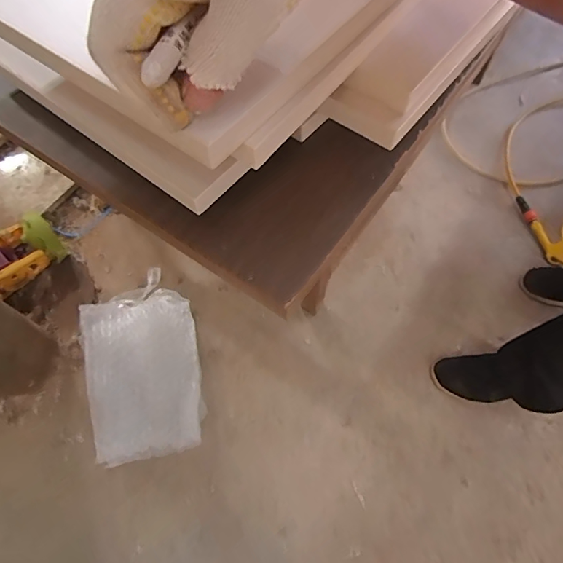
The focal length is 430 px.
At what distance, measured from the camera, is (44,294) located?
3.352 ft

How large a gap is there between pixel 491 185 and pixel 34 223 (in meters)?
1.13

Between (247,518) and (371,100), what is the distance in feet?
2.61

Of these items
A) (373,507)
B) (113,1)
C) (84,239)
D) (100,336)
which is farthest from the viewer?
(84,239)

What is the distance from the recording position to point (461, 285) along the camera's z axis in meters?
1.03

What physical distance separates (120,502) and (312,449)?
1.282ft

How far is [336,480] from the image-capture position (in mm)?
861

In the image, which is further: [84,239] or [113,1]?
[84,239]

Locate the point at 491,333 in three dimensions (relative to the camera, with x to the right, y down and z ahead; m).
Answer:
(0.472, 0.116, 0.968)

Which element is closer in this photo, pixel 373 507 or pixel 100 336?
pixel 373 507

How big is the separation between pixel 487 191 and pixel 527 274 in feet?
0.81

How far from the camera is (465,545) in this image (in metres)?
0.79

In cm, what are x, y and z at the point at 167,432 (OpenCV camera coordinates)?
(-22.5, 29.7, 84.9)

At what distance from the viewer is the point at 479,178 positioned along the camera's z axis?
112.7cm

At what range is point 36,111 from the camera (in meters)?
0.38

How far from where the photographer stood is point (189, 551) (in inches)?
31.78

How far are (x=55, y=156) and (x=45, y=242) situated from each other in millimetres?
687

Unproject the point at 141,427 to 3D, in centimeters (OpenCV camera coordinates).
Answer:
(-27.6, 28.7, 85.0)

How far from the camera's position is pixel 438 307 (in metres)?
1.01

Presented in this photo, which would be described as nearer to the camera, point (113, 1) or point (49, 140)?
point (113, 1)

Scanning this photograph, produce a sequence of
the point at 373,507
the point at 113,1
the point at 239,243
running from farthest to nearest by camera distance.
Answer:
the point at 373,507 > the point at 239,243 > the point at 113,1

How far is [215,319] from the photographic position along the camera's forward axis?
39.86 inches

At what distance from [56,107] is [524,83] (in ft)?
4.57
